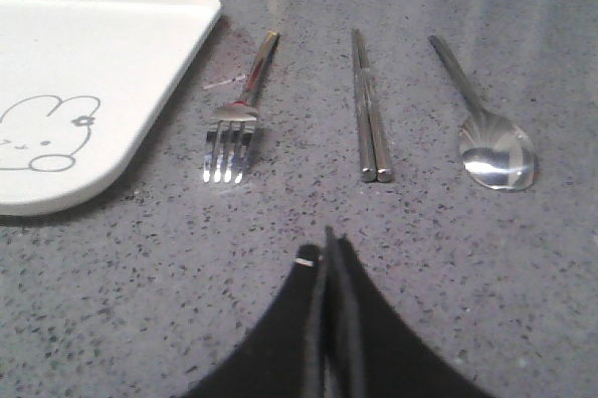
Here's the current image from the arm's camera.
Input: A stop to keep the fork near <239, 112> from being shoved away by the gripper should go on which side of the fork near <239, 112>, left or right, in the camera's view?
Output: left
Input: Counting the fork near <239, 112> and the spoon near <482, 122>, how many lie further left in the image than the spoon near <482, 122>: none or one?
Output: one
